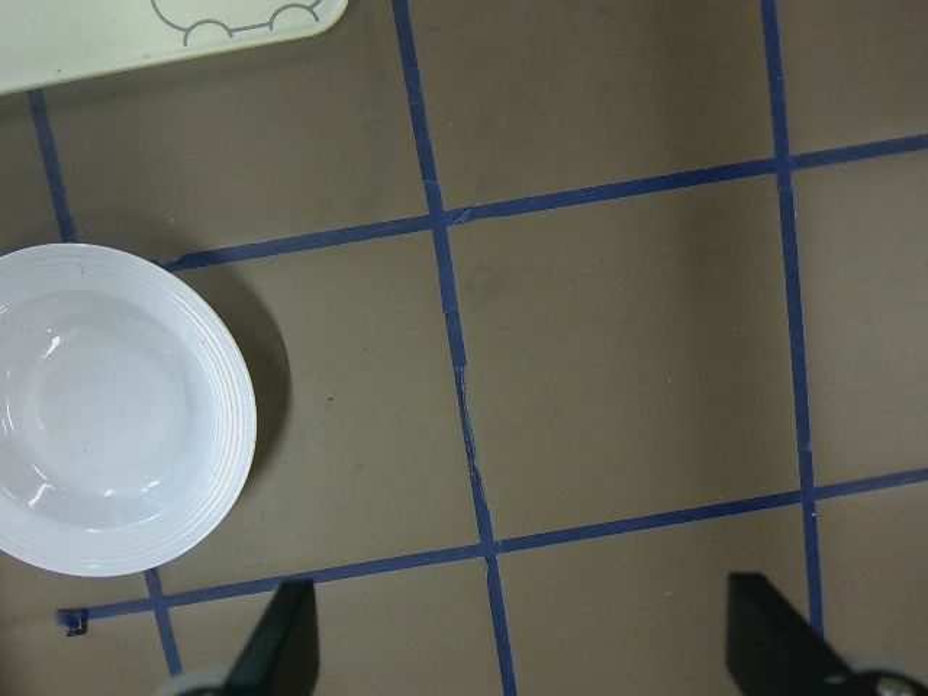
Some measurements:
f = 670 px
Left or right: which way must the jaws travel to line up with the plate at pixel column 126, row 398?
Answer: left
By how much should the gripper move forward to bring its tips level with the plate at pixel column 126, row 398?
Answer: 30.7 cm
